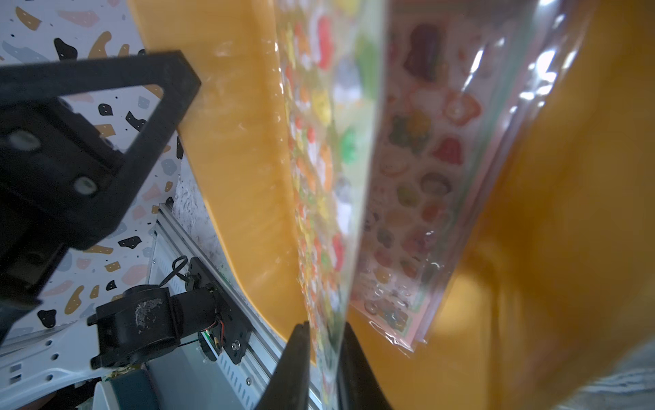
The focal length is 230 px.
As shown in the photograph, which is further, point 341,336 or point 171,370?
point 171,370

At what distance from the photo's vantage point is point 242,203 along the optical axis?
0.16 meters

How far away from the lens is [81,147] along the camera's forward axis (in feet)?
0.32

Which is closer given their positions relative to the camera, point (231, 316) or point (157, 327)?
point (157, 327)

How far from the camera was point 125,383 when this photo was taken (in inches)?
21.29

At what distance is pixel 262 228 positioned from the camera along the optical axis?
178 mm

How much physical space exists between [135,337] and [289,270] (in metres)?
0.24

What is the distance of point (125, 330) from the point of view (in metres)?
0.29

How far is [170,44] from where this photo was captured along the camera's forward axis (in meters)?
0.10

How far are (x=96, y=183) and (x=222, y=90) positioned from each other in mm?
70

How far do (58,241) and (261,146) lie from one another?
104mm

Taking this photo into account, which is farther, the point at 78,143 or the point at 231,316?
the point at 231,316

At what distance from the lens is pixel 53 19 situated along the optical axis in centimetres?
37.0

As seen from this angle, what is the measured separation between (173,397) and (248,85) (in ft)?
2.16

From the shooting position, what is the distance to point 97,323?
0.28 meters

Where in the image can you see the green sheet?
[319, 141]

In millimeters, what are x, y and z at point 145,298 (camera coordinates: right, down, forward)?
(-243, 121, 314)

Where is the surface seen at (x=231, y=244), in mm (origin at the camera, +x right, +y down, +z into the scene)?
(-65, 27, 164)
